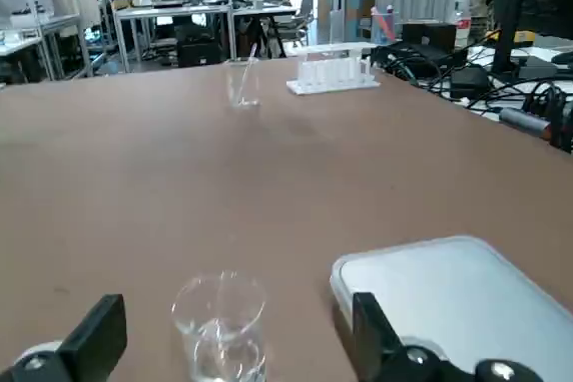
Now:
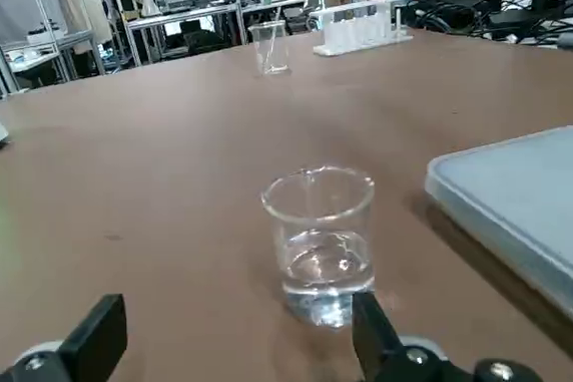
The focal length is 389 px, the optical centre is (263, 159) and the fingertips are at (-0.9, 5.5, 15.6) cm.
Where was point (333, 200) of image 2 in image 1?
[234, 311]
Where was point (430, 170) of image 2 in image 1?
[335, 271]
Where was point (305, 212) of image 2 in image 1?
[213, 314]
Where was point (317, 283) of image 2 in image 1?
[216, 378]
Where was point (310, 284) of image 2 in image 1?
[212, 374]
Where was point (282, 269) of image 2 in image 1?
[191, 358]
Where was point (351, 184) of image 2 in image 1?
[248, 300]
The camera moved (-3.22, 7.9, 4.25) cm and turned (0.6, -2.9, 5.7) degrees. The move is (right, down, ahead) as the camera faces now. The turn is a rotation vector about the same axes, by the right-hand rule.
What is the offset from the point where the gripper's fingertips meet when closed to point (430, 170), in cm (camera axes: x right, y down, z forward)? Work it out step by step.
Match in image 1: (335, 271)
Lens distortion: small
Without the rotation = (335, 271) rotated by (-0.6, 2.9, -5.7) degrees = (367, 268)
Disparity in y = 268 - 170 = 98 px
Pixels from centre = 268 - 159 = 109 px
Depth = (focal length * move down - pixels from centre * move ahead) / disparity = (389 * 7.9 - 109 * 4.25) / 98 = (3073.1 - 463.25) / 98 = 2609.85 / 98 = 26.6 cm
Right of the camera = (x - centre x) * depth / focal length = (430 - 263) * 26.6 / 389 = 11.4 cm
Down from the camera = (y - centre y) * depth / focal length = (170 - 159) * 26.6 / 389 = 0.8 cm
Offset = (right, down, depth) - fingertips = (11.4, 0.8, 26.6) - (-0.9, 5.5, 15.6) = (12.3, -4.7, 11.0) cm
Would closing now pinch that exact spot? no
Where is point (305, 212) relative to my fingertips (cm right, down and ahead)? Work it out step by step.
Match in image 1: (213, 314)
Lens distortion: small
Without the rotation = (213, 314) rotated by (-0.6, 2.9, -5.7) degrees = (249, 321)
Disparity in y = 321 - 212 = 109 px
Pixels from centre = 321 - 159 = 162 px
Depth = (focal length * move down - pixels from centre * move ahead) / disparity = (389 * 7.9 - 162 * 4.25) / 109 = (3073.1 - 688.5) / 109 = 2384.6 / 109 = 21.9 cm
Right of the camera = (x - centre x) * depth / focal length = (305 - 263) * 21.9 / 389 = 2.4 cm
Down from the camera = (y - centre y) * depth / focal length = (212 - 159) * 21.9 / 389 = 3.0 cm
Offset = (right, down, depth) - fingertips = (2.4, 3.0, 21.9) - (-0.9, 5.5, 15.6) = (3.3, -2.5, 6.3) cm
Would closing now pinch that exact spot? no
